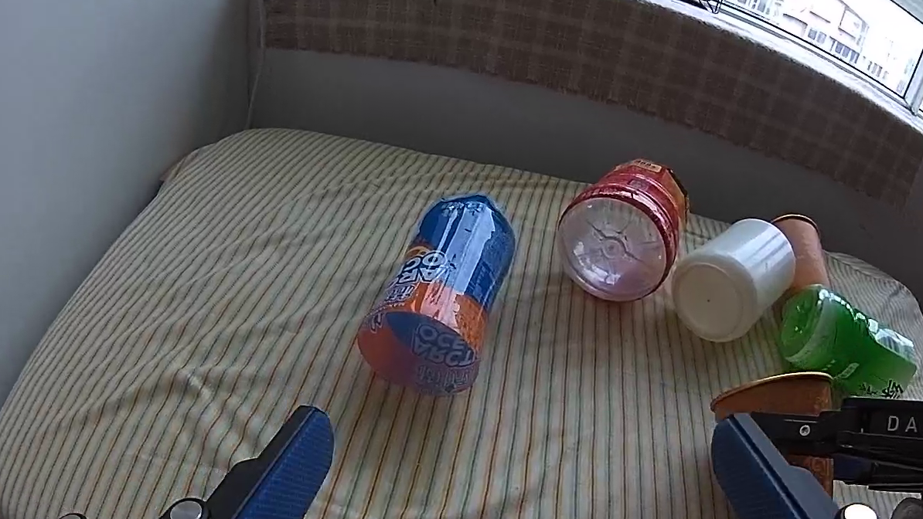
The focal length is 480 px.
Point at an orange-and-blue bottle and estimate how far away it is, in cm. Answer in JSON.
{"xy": [423, 334], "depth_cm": 22.4}
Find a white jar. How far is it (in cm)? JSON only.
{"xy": [723, 286], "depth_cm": 29.9}
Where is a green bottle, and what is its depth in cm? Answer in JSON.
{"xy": [826, 334], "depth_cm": 29.0}
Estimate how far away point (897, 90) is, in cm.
109.3
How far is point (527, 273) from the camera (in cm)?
34.7
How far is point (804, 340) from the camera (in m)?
0.30
